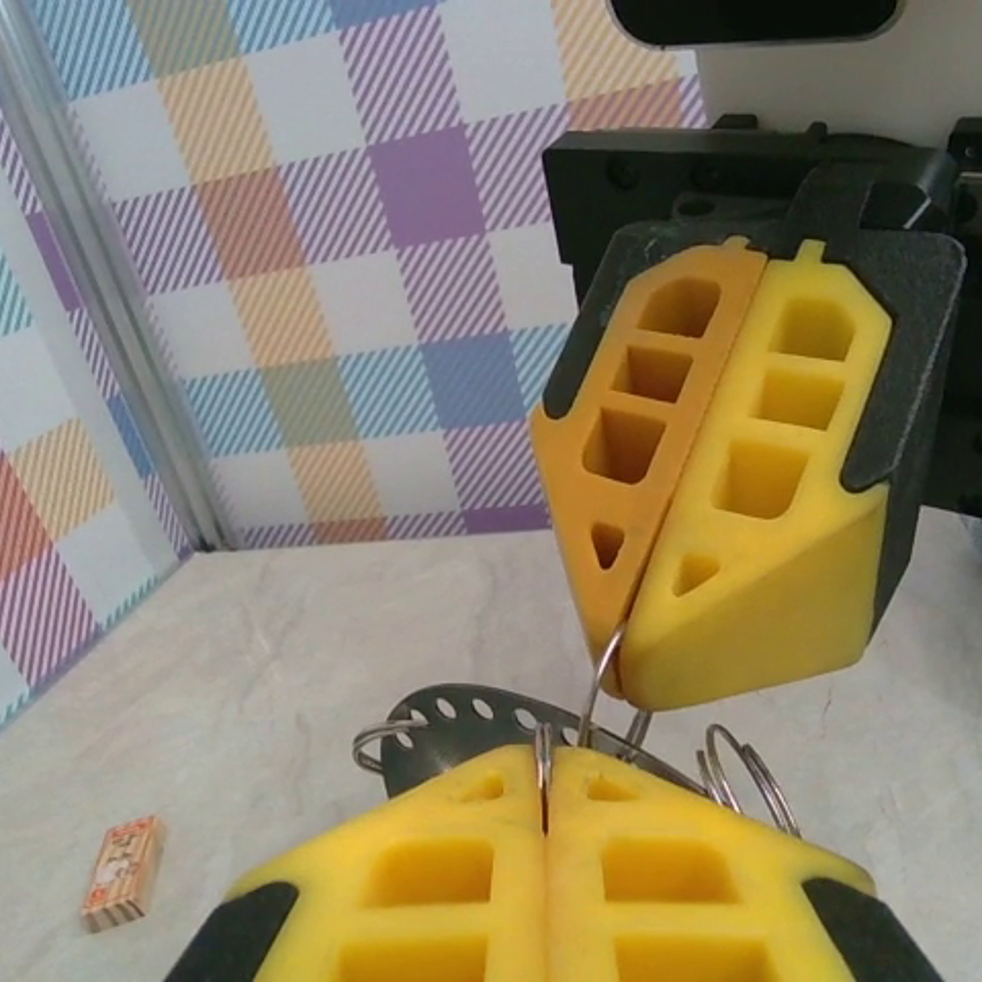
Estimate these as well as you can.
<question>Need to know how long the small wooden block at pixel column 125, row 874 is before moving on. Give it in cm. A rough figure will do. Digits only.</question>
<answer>6</answer>
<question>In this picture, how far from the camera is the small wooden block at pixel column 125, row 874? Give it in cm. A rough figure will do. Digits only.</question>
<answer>43</answer>
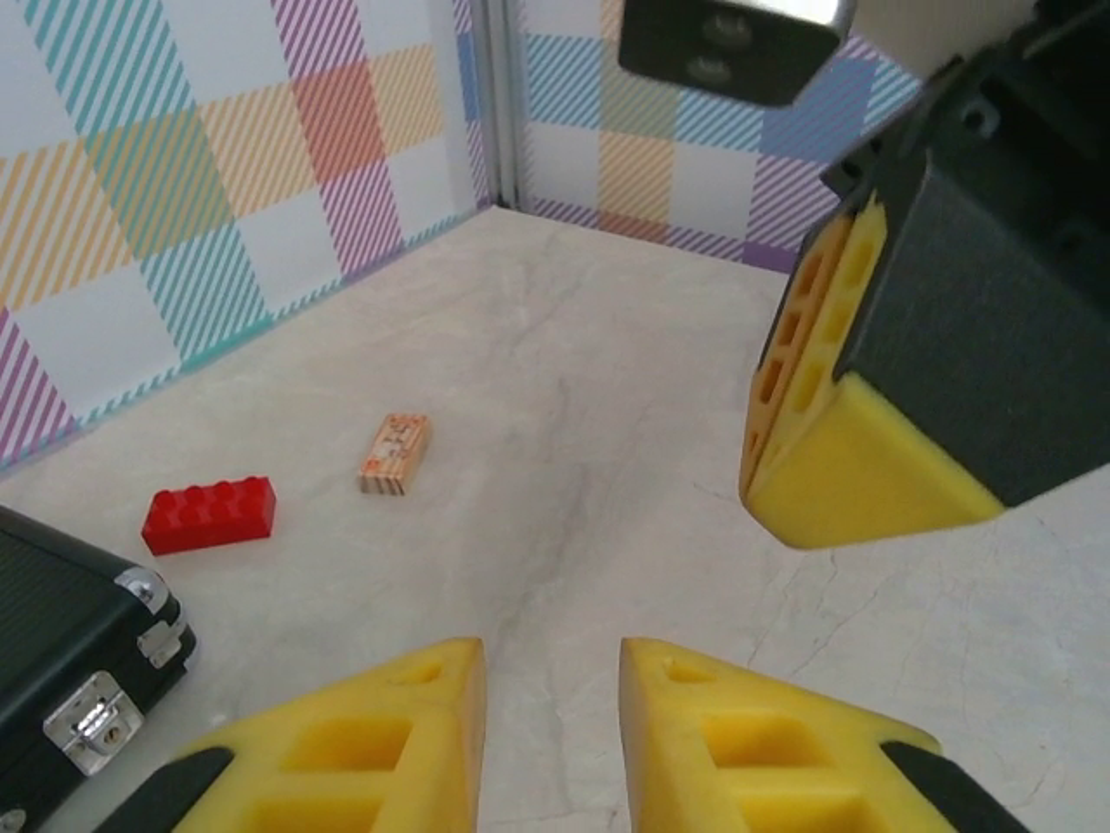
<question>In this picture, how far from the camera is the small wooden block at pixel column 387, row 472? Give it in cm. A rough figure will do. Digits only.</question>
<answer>40</answer>
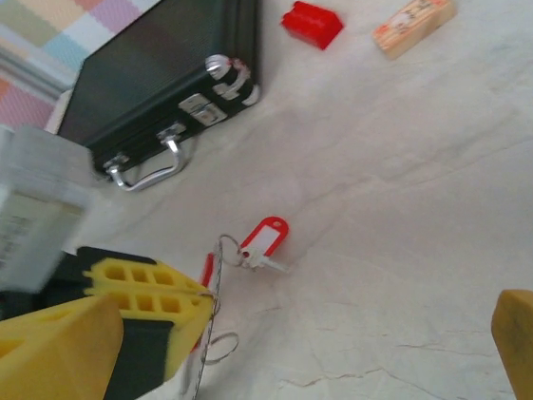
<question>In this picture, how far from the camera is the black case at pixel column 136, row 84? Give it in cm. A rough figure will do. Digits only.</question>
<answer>41</answer>
